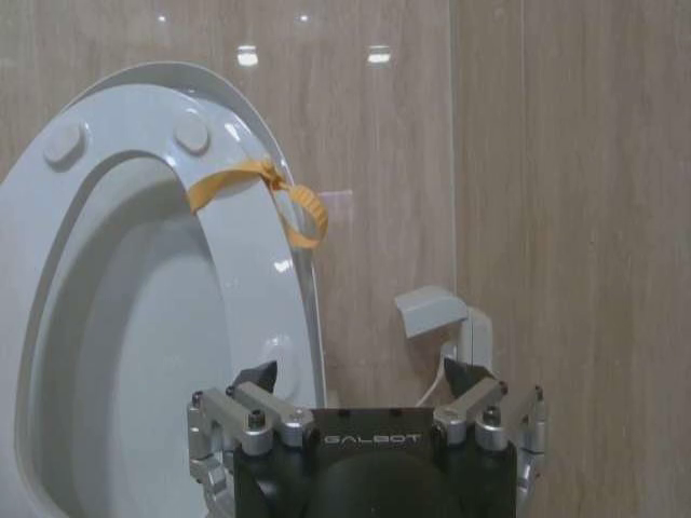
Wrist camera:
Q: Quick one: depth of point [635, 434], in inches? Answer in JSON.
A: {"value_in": 12.8}
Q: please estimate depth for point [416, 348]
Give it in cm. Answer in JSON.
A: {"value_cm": 69.9}
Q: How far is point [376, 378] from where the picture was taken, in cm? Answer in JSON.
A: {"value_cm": 69.5}
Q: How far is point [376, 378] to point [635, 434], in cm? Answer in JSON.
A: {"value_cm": 43.2}
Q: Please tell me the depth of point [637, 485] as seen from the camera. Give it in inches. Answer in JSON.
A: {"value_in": 12.8}
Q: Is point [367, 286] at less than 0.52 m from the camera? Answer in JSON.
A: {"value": false}
